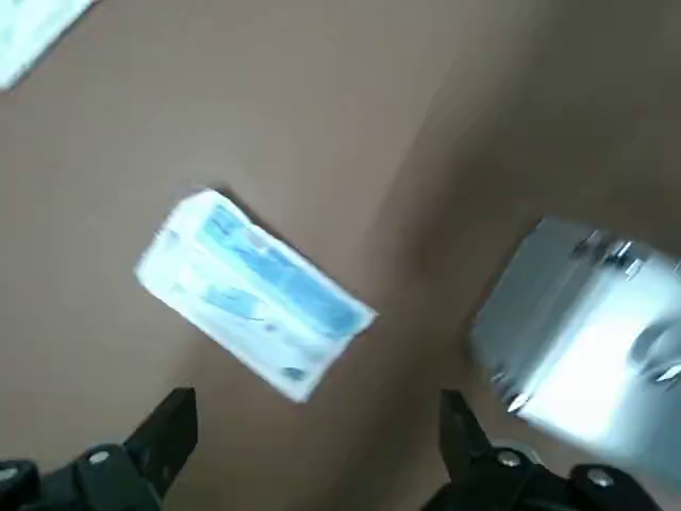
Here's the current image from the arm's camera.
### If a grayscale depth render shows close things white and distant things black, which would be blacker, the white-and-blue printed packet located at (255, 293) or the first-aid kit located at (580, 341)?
the white-and-blue printed packet

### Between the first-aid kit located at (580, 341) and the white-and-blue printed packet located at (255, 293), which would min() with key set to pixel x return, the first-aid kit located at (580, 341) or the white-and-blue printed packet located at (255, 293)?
the white-and-blue printed packet

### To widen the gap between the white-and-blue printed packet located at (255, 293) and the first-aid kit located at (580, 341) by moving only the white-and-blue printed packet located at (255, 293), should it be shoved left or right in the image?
left

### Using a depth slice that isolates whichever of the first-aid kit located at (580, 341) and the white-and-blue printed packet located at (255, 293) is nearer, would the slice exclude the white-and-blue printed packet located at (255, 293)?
yes

